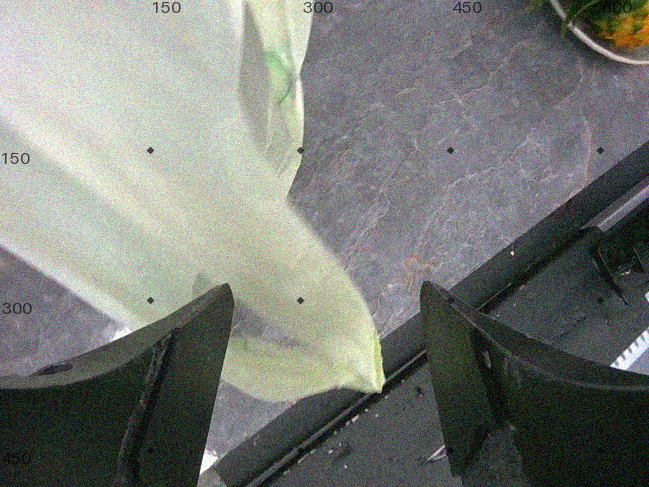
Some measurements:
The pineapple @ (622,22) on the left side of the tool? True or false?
False.
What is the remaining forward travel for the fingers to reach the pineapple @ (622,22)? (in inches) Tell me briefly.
Estimated 11.8 inches.
